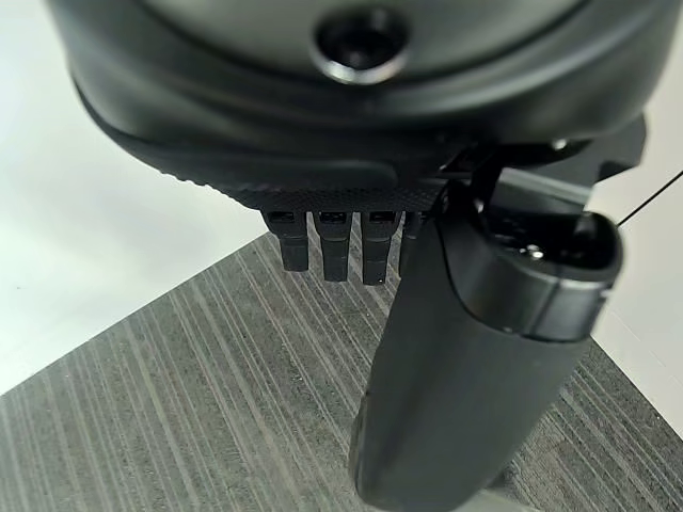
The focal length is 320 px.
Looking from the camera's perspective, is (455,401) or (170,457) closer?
(455,401)

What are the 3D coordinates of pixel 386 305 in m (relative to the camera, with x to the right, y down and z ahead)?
(0.055, 0.067, 0.603)

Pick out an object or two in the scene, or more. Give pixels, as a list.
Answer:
- floor (191, 396)

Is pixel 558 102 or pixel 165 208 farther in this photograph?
pixel 165 208

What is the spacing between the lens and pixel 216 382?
1.979 ft

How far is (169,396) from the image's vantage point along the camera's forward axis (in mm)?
606

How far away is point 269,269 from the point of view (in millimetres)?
651

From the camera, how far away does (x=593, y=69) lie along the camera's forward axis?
4.3 cm

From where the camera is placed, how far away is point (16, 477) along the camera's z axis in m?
0.59

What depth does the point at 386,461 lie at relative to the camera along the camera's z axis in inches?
3.25

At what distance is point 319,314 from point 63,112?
0.45 m

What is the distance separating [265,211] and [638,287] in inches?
21.29

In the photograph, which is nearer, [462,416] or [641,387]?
[462,416]

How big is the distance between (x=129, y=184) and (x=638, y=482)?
904mm

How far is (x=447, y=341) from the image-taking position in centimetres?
6.0

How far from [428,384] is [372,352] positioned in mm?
533

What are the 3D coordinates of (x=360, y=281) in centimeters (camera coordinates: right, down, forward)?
(0.5, 2.2, 62.1)

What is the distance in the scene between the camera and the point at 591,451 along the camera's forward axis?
0.51 m
